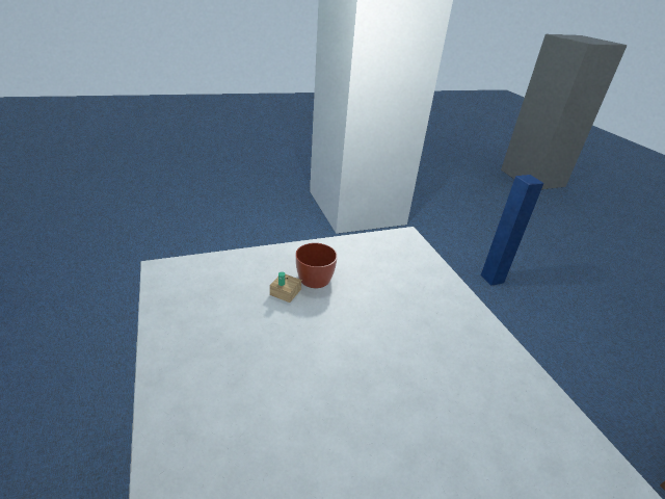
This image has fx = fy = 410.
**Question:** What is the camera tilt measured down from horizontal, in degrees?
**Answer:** 35

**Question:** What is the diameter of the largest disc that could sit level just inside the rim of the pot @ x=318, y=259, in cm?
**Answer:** 11.0

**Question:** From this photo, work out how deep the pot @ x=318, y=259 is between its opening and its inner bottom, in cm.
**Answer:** 7.6

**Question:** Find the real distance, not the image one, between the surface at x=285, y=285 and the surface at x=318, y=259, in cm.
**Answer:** 15.6

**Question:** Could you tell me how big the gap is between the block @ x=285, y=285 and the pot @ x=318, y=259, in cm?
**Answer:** 1.0

